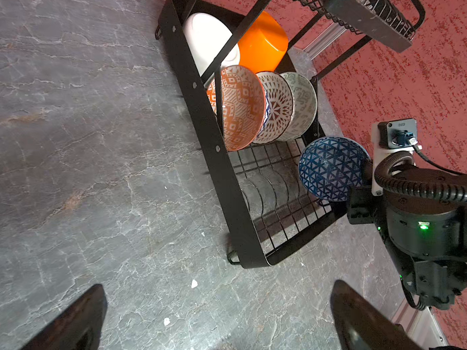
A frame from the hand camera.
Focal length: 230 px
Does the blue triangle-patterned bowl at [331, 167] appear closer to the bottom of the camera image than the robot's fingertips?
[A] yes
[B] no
B
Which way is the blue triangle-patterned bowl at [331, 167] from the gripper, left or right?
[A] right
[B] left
A
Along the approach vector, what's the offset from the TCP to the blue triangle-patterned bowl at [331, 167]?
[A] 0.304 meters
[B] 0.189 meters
A
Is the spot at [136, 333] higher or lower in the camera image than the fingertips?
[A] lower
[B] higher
A
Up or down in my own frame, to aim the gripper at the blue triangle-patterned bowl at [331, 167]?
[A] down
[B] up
A
